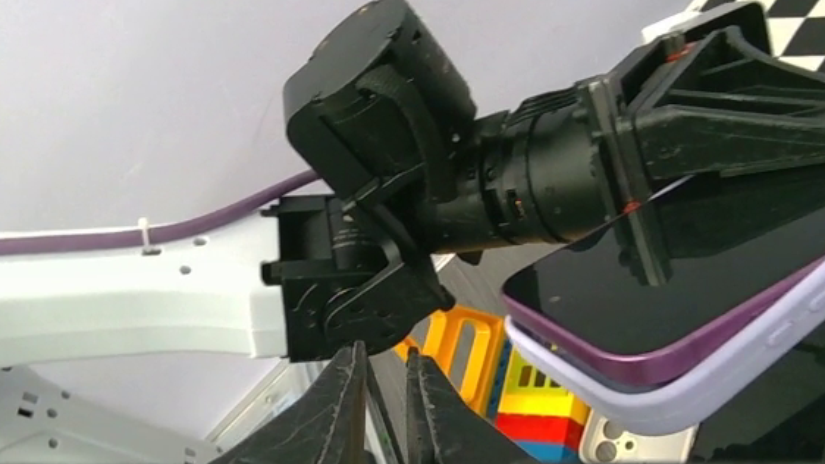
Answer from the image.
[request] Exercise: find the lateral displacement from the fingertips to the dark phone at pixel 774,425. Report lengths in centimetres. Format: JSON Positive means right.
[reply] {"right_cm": 22.9}
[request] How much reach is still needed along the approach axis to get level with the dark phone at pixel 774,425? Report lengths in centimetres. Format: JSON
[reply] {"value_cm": 9.7}
